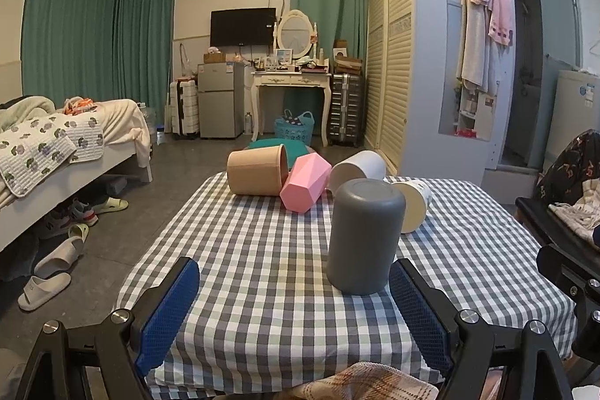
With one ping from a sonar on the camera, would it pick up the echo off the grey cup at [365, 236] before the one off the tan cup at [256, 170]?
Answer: yes
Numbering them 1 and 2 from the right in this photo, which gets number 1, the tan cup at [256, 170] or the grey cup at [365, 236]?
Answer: the grey cup
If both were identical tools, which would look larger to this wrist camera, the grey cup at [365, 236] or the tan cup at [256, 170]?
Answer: the grey cup
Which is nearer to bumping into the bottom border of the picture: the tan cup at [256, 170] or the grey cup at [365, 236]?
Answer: the grey cup
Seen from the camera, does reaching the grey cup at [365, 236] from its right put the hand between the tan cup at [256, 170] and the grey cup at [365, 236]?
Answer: no
